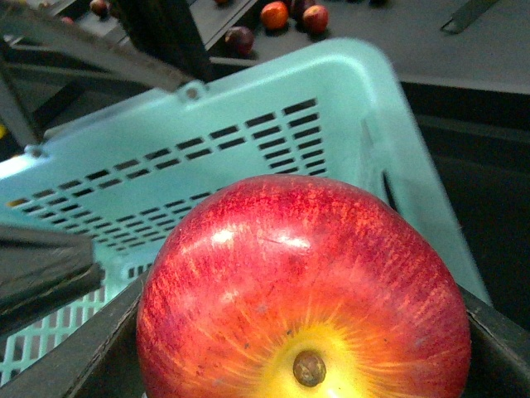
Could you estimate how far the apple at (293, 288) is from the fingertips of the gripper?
4.0 cm
